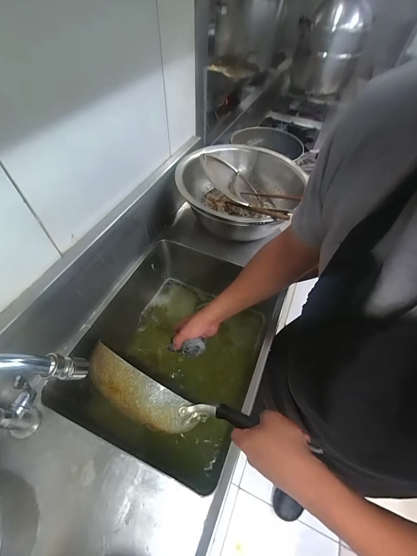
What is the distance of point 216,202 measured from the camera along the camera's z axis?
28.87 inches

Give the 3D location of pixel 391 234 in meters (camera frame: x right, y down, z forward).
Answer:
(0.163, -0.039, 0.221)

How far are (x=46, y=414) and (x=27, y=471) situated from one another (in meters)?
0.083

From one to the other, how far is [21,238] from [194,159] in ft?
1.585

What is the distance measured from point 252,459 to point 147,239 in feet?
1.718

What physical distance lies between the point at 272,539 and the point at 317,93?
2.358 metres

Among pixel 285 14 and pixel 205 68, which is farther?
pixel 285 14

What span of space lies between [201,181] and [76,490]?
0.722 m

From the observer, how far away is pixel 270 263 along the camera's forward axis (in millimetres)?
476

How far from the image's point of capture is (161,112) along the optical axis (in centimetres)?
59.8

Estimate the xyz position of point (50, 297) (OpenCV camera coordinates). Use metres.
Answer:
(-0.276, 0.034, 0.436)

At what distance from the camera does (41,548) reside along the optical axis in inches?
13.58

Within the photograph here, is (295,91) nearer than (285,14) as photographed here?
No

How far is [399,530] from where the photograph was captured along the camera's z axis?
0.774 ft

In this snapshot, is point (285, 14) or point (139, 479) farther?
point (285, 14)

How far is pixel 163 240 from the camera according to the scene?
0.697m

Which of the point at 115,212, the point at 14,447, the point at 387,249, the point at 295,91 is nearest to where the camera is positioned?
the point at 387,249

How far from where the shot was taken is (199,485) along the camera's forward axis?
515 millimetres

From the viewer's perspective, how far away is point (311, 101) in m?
1.569

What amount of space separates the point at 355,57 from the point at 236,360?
191.0 centimetres

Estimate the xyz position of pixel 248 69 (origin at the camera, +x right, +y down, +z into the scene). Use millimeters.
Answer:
(219, -1128, 1345)

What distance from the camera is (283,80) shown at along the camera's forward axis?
1.734m

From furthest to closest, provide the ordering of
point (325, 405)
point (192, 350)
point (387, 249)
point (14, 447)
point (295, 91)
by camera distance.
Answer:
point (295, 91)
point (192, 350)
point (14, 447)
point (325, 405)
point (387, 249)
